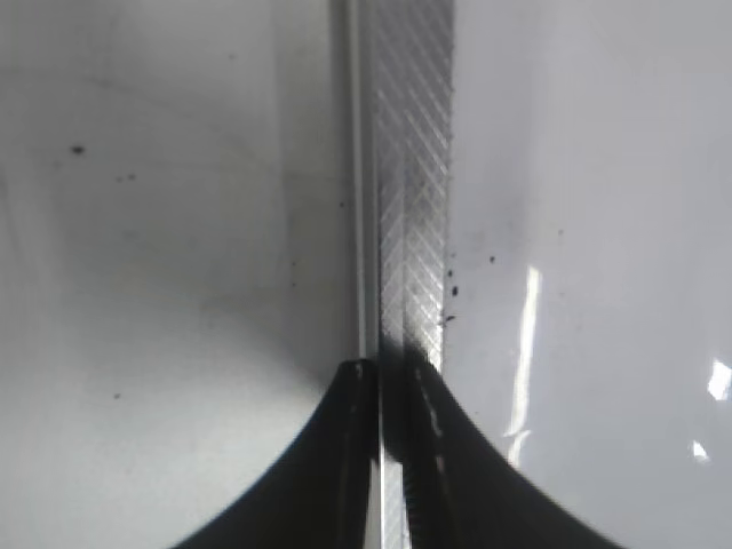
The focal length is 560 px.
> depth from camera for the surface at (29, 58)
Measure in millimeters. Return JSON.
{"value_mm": 92}
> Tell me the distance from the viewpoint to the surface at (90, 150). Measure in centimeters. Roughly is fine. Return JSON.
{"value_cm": 10}
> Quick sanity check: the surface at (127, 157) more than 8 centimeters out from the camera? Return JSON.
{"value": true}
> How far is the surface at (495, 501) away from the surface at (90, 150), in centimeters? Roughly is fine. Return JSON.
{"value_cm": 9}
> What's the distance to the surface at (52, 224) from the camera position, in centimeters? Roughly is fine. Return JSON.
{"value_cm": 10}
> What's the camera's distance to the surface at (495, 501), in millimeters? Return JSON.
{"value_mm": 70}
